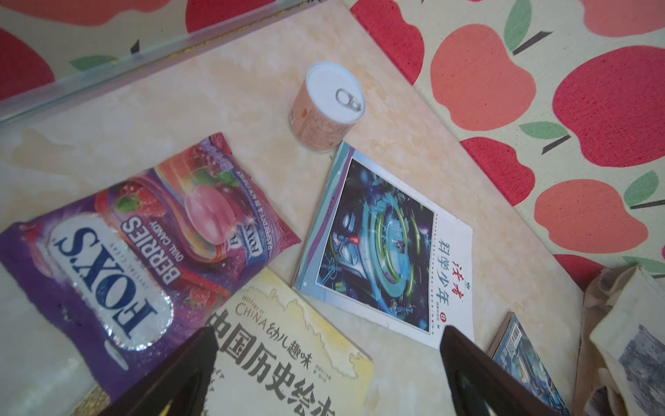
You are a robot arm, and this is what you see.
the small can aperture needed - 0.07 m
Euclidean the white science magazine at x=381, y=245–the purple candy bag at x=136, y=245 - 0.24 m
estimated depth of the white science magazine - 0.29 m
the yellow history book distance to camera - 0.21 m
